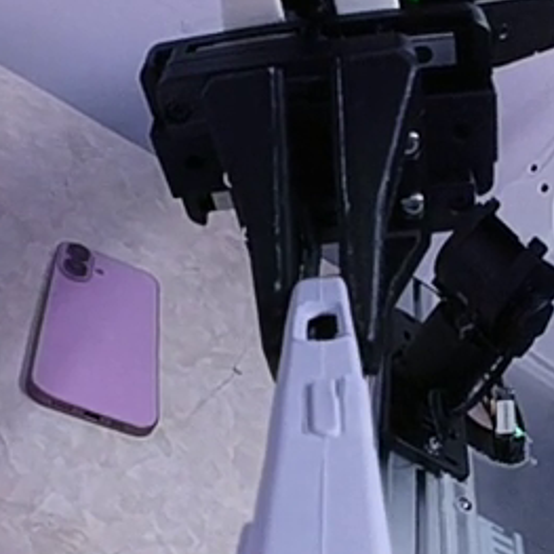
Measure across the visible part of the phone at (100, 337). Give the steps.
Real size ≈ 6.9 cm
Edges: (39, 322), (156, 352)
Apparent size = sqrt((156 - 39)^2 + (352 - 322)^2) = 121 px
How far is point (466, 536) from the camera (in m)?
0.447
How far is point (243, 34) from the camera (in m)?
0.203
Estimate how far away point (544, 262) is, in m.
0.503
